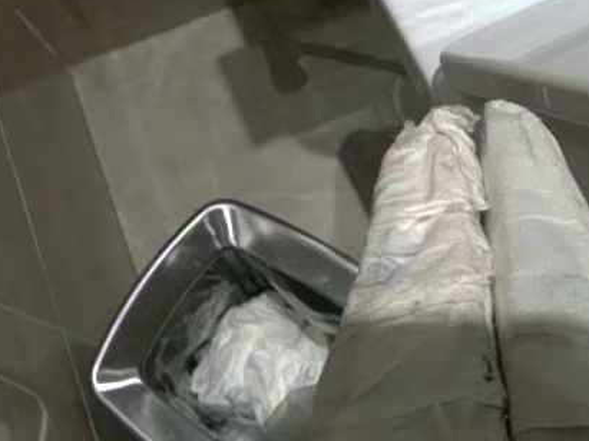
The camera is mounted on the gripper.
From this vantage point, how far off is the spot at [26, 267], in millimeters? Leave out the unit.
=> 634
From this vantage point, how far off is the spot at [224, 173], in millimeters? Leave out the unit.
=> 958
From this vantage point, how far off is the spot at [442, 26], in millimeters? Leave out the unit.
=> 520
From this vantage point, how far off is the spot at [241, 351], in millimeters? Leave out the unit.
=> 744
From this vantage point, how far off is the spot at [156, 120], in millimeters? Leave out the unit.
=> 986
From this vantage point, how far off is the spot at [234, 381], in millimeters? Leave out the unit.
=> 720
